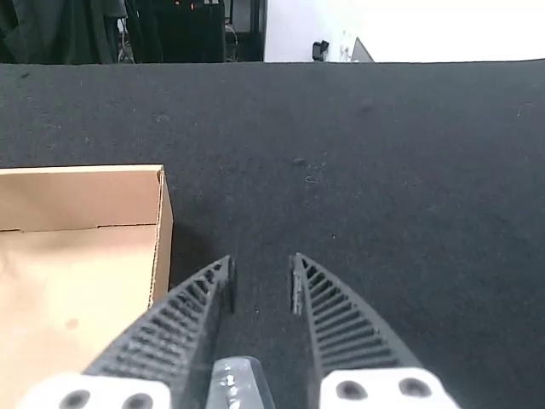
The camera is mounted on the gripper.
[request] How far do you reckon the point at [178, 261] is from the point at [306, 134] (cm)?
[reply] 16.2 cm
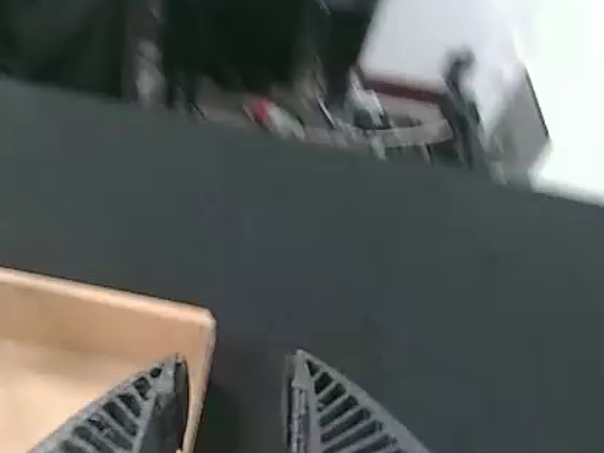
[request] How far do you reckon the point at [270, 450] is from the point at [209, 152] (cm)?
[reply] 20.7 cm
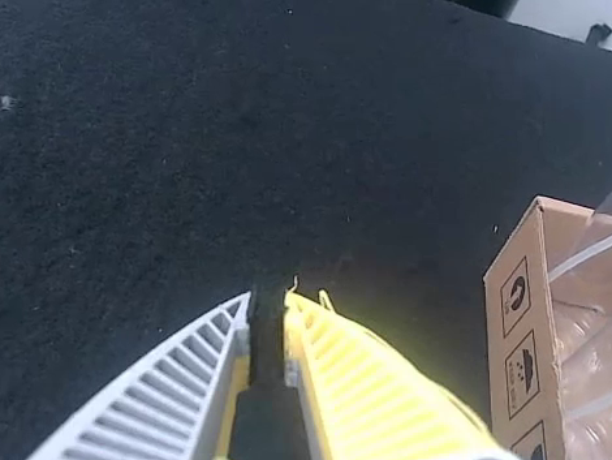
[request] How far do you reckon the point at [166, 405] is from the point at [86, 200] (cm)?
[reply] 17.8 cm
